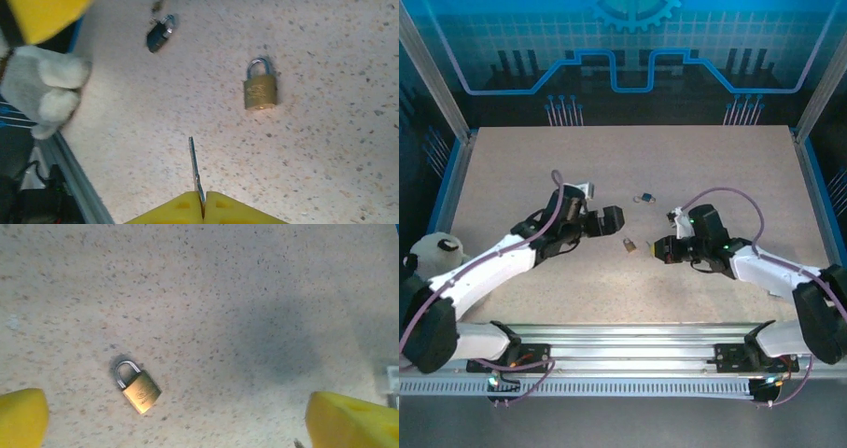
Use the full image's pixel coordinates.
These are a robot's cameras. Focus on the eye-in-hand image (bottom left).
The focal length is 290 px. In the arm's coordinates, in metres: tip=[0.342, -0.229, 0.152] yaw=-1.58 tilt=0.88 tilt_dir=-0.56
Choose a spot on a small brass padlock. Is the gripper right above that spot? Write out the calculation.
Small brass padlock: at (136, 387)
Spot straight below the gripper: (74, 386)
Offset right in the picture: about 0.045 m
Offset up in the picture: about -0.001 m
Picture right, in the arm's axes = (cos(yaw), sin(yaw)) = (cos(-1.58), sin(-1.58)) = (-0.009, -1.000)
Picture up, in the arm's axes = (-sin(yaw), cos(yaw)) = (1.000, -0.009)
Move = offset right * picture right + offset up * picture up = 0.045 * (-0.009, -1.000) + (-0.001) * (1.000, -0.009) = (-0.001, -0.045) m
New position = tip + move = (0.342, -0.229) + (-0.001, -0.045) = (0.341, -0.274) m
Length of the move = sqrt((-0.001)^2 + (-0.045)^2) = 0.045 m
Lined up (within 0.02 m)? 0.045 >= 0.02, so no
